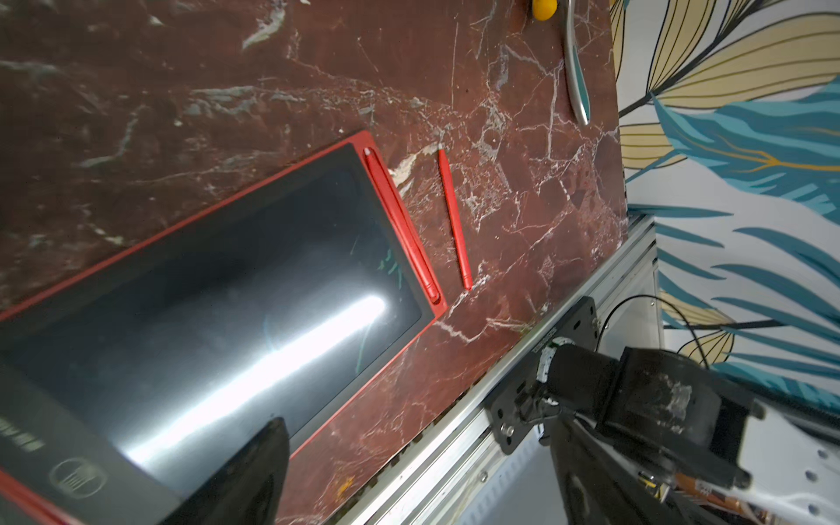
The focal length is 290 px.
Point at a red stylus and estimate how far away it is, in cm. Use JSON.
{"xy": [441, 154], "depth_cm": 23.2}
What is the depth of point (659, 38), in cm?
38.4
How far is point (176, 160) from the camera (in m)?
0.146
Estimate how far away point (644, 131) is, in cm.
44.0
